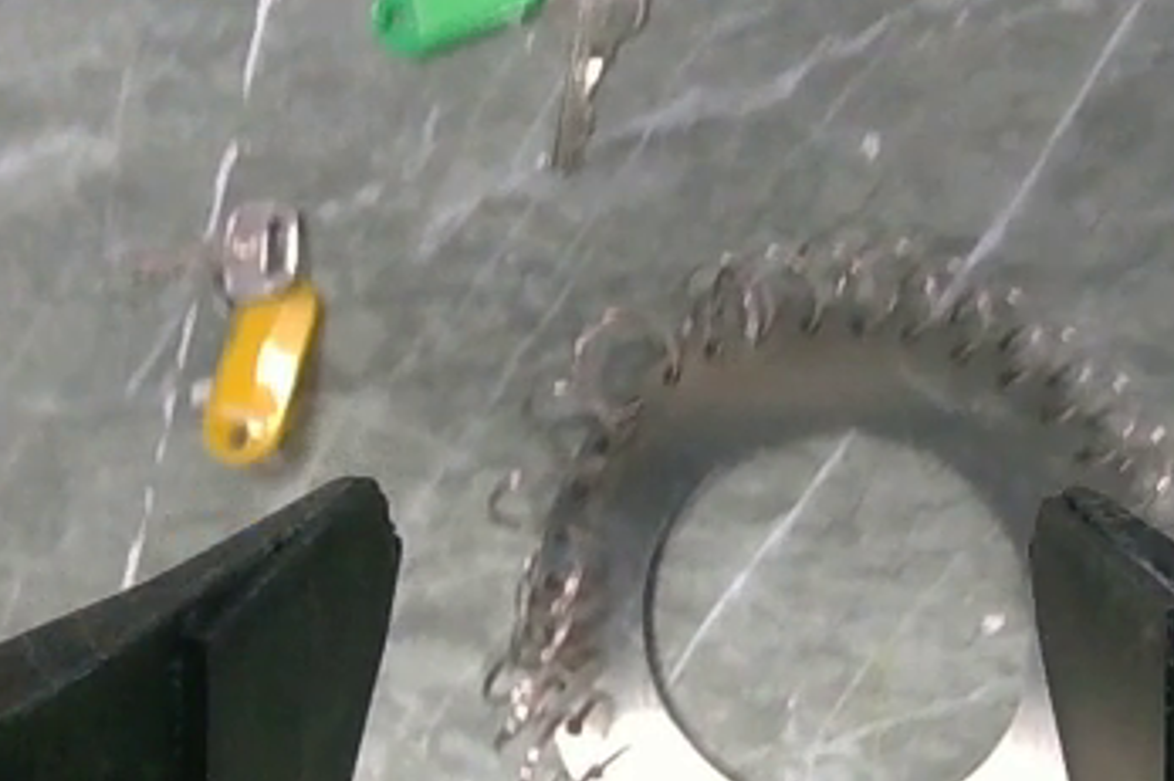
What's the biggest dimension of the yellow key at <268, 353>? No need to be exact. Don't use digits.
forty-five millimetres
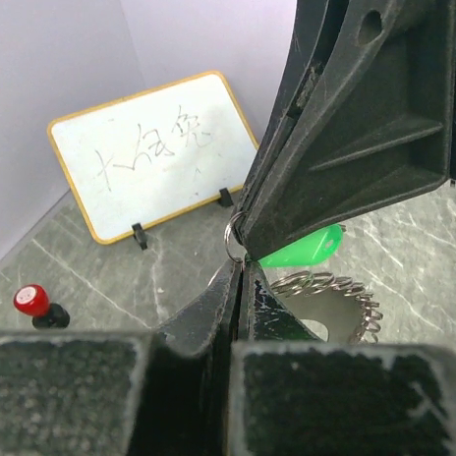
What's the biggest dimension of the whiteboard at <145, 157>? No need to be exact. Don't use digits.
two hundred ninety-seven millimetres
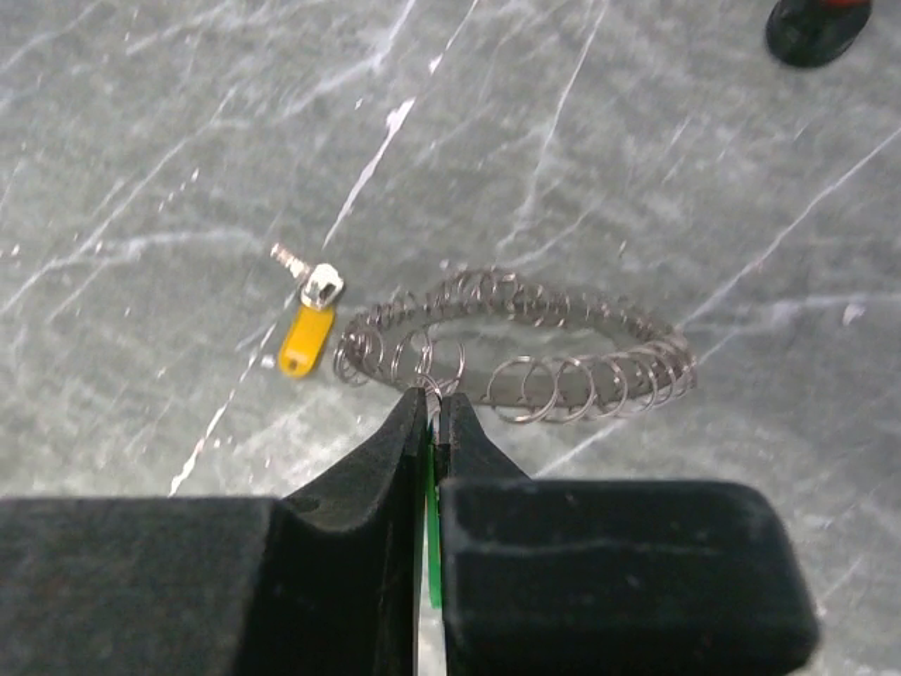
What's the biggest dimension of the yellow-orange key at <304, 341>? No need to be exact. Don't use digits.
forty-one millimetres
